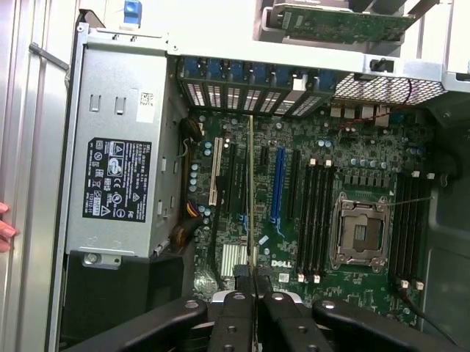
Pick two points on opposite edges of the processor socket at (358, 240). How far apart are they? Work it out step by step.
Physical span: about 8.3 cm
Endpoints: (357, 264), (362, 201)
Span in the image = sqrt((362 - 357)^2 + (264 - 201)^2) = 63 px
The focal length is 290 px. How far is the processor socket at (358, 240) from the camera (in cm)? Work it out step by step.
Distance from the camera = focal length * physical span / span in the image = 290 * 8.3 / 63 = 38.2 cm
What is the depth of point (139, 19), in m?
0.237
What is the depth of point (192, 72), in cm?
26.6
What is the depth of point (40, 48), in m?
0.382
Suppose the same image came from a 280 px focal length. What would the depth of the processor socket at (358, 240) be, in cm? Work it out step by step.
Distance from the camera = focal length * physical span / span in the image = 280 * 8.3 / 63 = 36.9 cm
